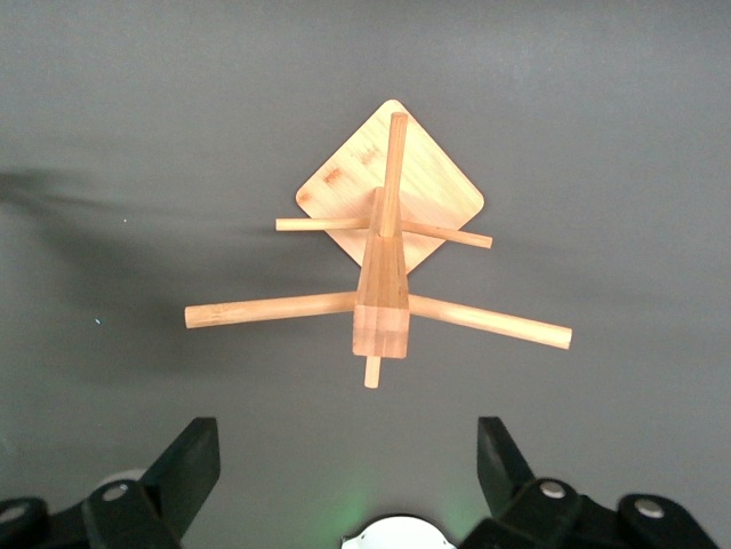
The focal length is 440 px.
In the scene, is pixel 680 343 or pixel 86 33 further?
pixel 680 343

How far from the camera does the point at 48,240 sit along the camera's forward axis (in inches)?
21.86

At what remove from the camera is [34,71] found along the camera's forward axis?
1.615ft

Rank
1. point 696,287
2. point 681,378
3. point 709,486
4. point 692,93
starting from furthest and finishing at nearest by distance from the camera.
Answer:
point 709,486
point 681,378
point 696,287
point 692,93

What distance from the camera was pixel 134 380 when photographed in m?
0.61

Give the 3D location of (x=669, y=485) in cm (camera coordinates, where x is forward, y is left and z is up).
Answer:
(62.7, -43.1, -29.9)

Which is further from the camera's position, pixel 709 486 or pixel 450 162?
pixel 709 486

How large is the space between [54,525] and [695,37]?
2.023 feet

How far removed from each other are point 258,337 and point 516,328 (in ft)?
1.44

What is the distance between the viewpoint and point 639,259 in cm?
52.5

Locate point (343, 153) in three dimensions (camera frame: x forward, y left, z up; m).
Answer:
(0.491, 0.028, 0.136)

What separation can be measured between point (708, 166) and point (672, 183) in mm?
41

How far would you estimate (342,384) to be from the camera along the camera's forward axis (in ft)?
1.97

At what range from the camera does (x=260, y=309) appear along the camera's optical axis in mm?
210

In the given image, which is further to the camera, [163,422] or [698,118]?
[163,422]

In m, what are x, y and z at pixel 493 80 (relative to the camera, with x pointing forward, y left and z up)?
(0.472, -0.135, 0.210)

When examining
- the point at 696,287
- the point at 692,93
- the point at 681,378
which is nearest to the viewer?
the point at 692,93

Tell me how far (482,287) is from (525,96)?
0.728 feet

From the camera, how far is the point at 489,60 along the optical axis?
1.530 feet

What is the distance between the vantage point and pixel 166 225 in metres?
0.54

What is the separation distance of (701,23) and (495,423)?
0.53m

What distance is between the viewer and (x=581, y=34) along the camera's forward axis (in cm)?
45.5

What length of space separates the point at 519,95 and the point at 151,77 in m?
0.41
